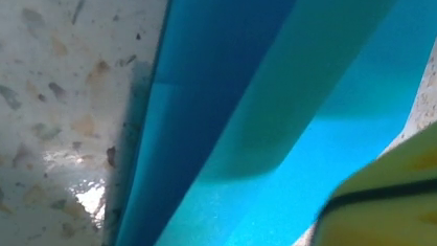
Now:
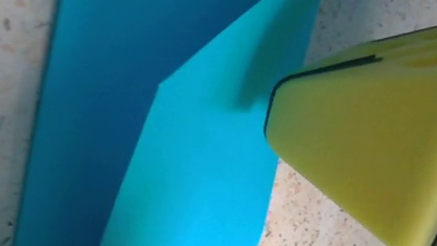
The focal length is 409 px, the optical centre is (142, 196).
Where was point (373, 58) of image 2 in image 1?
moved
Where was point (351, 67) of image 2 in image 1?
moved
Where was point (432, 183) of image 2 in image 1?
out of view
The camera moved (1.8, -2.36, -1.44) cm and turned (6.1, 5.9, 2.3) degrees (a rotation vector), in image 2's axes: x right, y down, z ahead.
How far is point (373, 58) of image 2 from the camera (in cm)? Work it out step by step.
In image 1: it moved, so can't triangulate
Depth by eye ≈ 8.6 cm
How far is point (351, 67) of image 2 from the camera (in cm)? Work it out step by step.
In image 1: it moved, so can't triangulate
Depth by eye ≈ 8.5 cm
